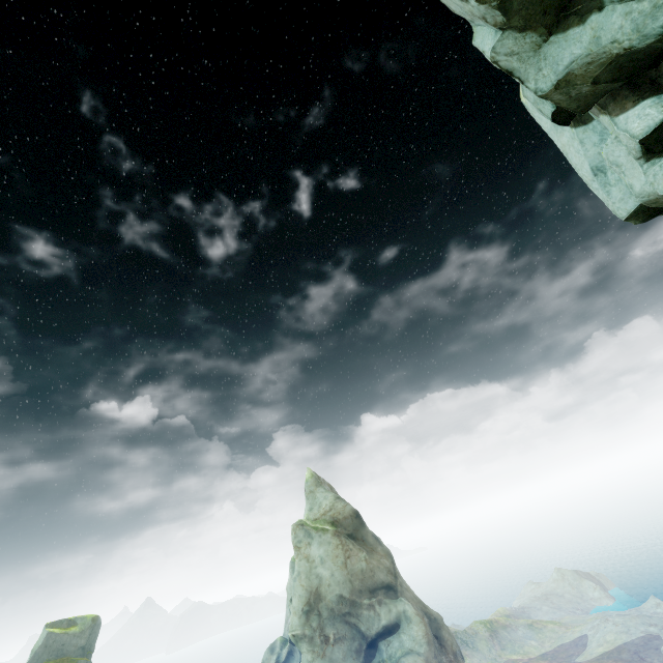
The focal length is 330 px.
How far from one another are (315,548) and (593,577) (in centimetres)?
7843

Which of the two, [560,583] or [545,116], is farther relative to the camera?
[560,583]

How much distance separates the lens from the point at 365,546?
40.3m

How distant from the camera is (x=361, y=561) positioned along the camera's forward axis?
3775 cm

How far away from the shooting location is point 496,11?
524cm

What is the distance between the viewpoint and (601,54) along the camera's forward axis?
4.98 m

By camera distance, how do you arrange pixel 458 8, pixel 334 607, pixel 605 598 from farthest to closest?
pixel 605 598 > pixel 334 607 > pixel 458 8

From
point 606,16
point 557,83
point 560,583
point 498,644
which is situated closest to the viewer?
point 606,16

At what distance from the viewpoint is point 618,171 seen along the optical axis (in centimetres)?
634

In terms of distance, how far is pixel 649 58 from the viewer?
16.5 ft

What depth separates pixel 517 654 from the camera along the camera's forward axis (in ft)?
170

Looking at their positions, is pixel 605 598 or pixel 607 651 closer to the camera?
pixel 607 651

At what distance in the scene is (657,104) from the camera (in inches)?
203

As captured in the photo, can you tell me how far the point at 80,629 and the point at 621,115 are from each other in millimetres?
71595

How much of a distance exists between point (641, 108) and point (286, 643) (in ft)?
216

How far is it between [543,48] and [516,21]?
619 millimetres

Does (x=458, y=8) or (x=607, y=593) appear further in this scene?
(x=607, y=593)

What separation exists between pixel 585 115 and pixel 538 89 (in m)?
2.17

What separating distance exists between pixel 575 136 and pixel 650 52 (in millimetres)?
2543

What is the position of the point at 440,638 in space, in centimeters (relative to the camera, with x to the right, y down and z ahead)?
(1120, 3147, 3397)

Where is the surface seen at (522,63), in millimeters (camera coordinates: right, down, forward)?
(3311, -4639, 5742)

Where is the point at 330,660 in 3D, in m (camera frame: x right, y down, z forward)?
(-0.05, 32.31, 32.56)

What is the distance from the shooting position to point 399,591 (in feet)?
120
